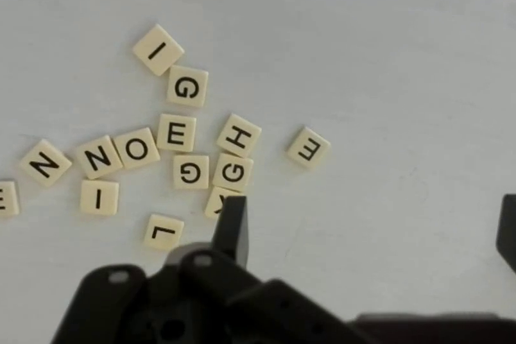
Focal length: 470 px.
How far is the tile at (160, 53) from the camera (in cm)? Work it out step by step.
True size ≈ 1.8 cm
Edges: (144, 36), (171, 64)
Apparent size = √((171 - 144)² + (64 - 36)²) = 39 px
Distance from the camera = focal length · true size / apparent size = 470 · 1.8 / 39 = 21.7 cm
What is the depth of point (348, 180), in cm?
27.2
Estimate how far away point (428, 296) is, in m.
0.308
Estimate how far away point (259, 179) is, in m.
0.262
